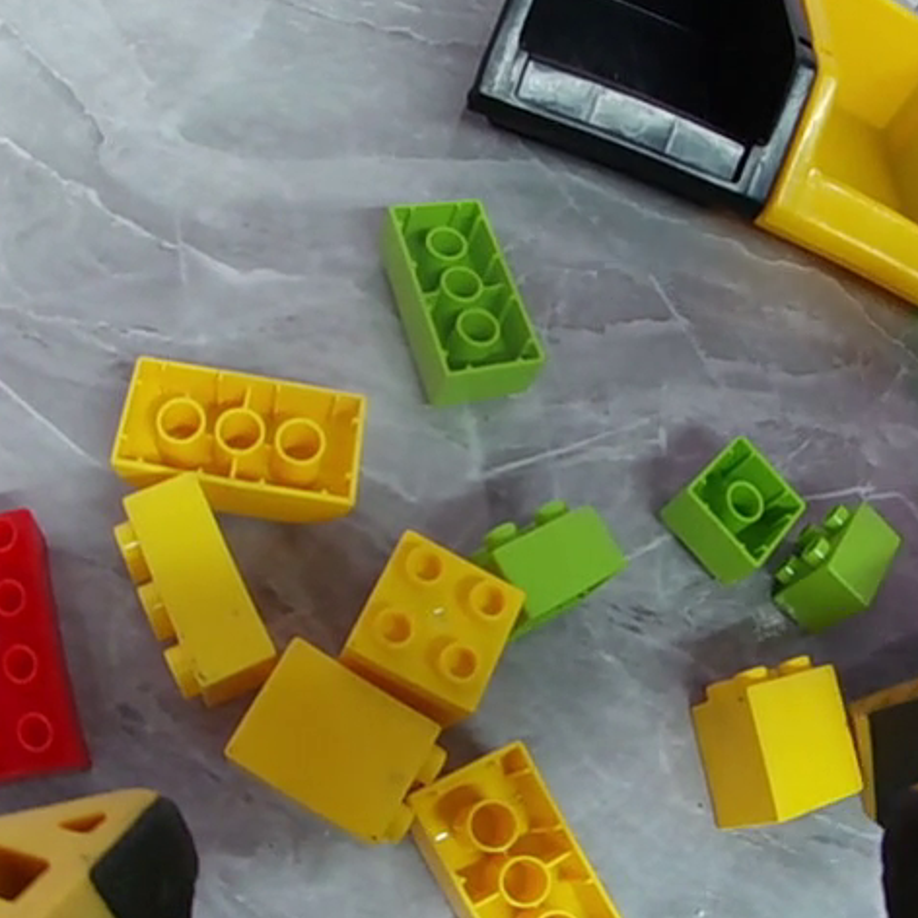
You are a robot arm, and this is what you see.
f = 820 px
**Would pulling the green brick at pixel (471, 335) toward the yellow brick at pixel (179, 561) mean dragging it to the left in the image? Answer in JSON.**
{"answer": "yes"}

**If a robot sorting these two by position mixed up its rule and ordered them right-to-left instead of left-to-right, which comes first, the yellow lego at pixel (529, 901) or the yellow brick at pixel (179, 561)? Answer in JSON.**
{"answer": "the yellow lego"}

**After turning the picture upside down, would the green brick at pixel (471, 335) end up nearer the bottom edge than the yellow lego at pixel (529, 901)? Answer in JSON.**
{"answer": "yes"}

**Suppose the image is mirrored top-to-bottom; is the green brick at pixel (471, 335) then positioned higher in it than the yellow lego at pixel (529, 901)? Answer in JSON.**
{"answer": "no"}

